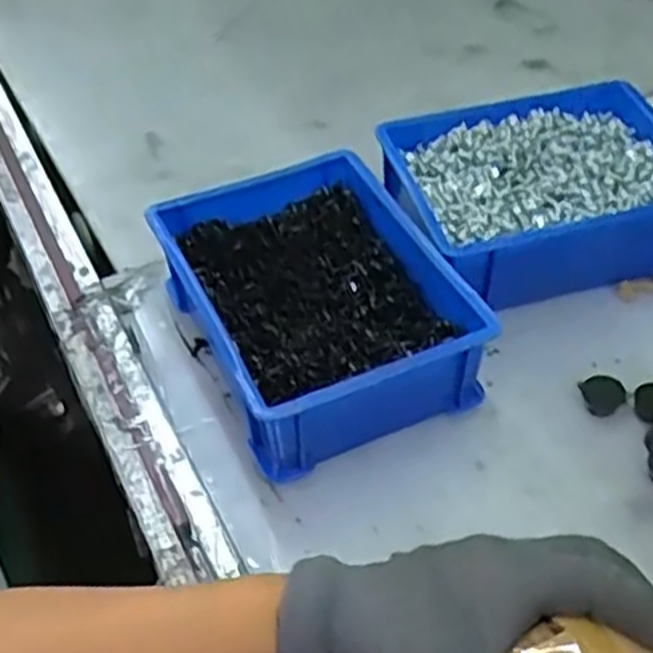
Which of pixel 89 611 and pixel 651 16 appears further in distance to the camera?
pixel 651 16

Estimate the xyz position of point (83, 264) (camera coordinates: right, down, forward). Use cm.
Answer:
(-17.3, -4.3, 62.6)

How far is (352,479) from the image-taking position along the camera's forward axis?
481mm

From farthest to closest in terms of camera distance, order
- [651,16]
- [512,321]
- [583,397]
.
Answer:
[651,16] → [512,321] → [583,397]

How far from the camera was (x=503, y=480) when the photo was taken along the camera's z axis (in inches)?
18.61

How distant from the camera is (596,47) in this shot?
84.9 centimetres

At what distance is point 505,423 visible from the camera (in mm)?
502

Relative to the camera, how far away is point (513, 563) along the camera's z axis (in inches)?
13.28

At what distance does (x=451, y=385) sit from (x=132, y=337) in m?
0.213

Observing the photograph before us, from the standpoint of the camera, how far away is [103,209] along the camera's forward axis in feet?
2.251

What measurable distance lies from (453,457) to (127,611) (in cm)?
21.4

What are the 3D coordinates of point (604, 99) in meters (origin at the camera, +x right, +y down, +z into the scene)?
(0.202, -0.163, 0.641)

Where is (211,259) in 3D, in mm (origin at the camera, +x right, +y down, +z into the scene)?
(-73, -42, 559)

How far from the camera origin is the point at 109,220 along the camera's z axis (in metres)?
0.687

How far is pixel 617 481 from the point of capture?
18.32 inches

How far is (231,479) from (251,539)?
44mm

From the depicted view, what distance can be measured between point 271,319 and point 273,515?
0.123m

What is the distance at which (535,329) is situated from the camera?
0.559 m

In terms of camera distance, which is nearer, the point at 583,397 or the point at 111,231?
the point at 583,397

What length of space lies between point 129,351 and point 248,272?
0.091 m

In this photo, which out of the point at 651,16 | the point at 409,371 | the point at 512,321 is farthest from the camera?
the point at 651,16

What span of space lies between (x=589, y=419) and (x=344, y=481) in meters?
0.149

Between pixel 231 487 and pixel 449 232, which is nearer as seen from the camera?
pixel 231 487
